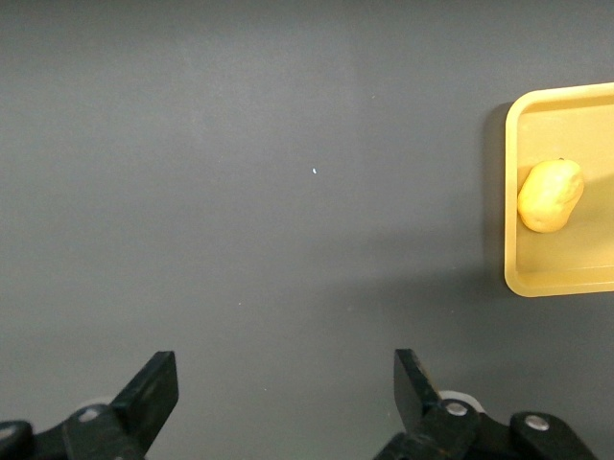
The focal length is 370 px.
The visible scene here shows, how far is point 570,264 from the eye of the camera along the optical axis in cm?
50.2

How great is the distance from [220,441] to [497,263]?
500 mm

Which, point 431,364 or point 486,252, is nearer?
point 486,252

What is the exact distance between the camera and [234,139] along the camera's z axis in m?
0.490

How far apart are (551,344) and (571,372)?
0.055 meters

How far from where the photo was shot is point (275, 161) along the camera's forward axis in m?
0.494

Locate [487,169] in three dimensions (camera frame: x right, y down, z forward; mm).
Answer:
(233, -85, 484)

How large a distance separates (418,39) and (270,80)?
0.192m

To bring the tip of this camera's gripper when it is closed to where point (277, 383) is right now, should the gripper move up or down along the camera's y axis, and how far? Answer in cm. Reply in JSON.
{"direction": "down", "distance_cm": 16.4}

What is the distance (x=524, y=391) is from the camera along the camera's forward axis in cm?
54.6

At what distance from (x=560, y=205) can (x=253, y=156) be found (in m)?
0.382

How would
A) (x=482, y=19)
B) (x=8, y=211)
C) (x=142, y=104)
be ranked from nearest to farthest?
(x=482, y=19), (x=142, y=104), (x=8, y=211)

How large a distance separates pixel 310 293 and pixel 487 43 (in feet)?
1.294

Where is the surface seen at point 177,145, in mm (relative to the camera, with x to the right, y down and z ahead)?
(-176, -119, 495)

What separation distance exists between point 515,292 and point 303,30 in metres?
0.451

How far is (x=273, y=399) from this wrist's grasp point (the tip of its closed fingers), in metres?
0.447

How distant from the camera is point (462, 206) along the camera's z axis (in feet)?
1.625

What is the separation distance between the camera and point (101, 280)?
1.768 ft

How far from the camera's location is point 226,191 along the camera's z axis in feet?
1.655

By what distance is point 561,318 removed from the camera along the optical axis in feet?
1.709

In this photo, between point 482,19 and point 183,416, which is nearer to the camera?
point 482,19

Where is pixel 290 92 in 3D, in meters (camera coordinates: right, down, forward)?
(-0.025, -0.182, 0.475)

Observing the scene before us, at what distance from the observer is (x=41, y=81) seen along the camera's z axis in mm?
486

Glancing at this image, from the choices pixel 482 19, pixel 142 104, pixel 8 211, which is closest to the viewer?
pixel 482 19

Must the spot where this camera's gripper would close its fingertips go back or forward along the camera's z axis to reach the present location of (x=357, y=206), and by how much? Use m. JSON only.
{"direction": "forward", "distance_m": 0.337}

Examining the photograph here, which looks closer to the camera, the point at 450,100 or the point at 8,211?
the point at 450,100

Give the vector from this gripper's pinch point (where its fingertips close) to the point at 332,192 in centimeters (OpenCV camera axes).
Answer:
(4.0, -11.8, 33.5)
